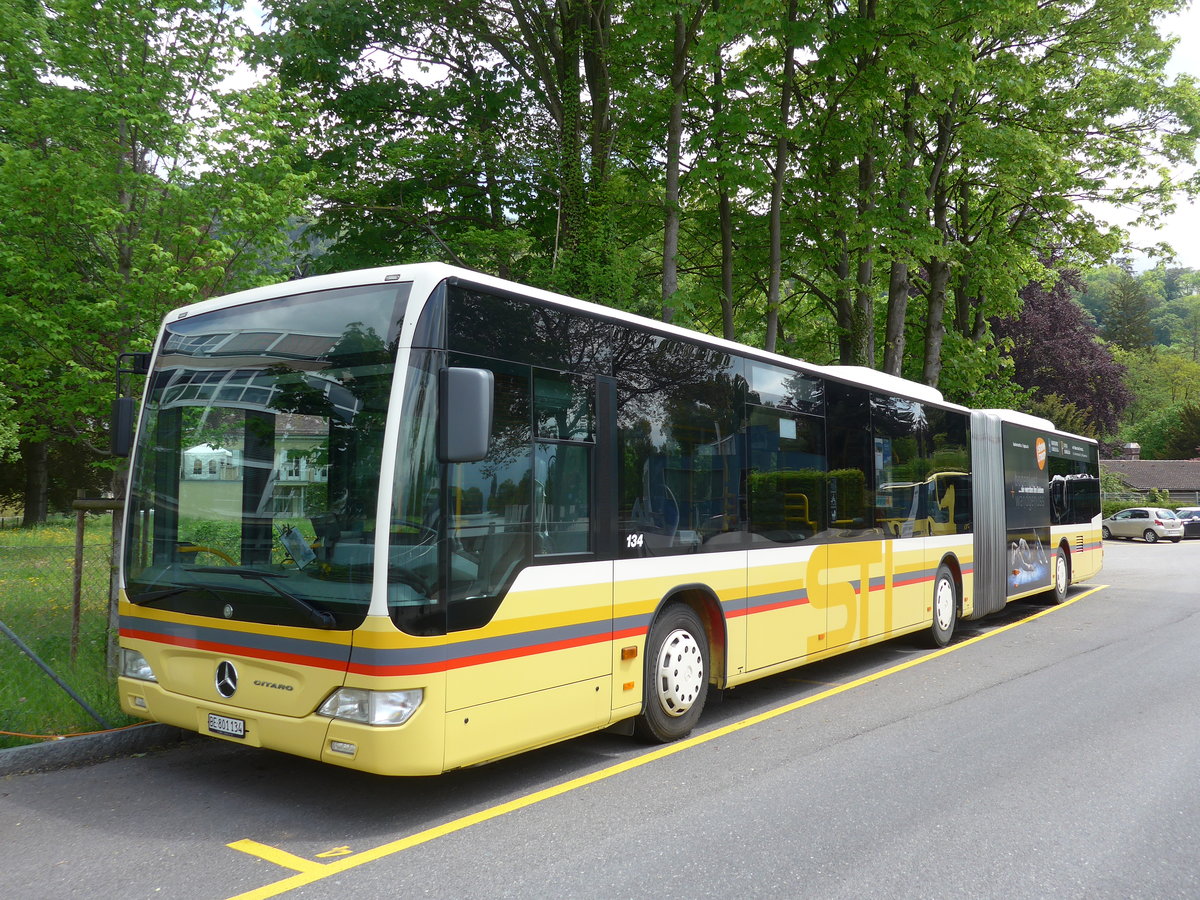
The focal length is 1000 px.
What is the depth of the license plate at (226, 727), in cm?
544.2
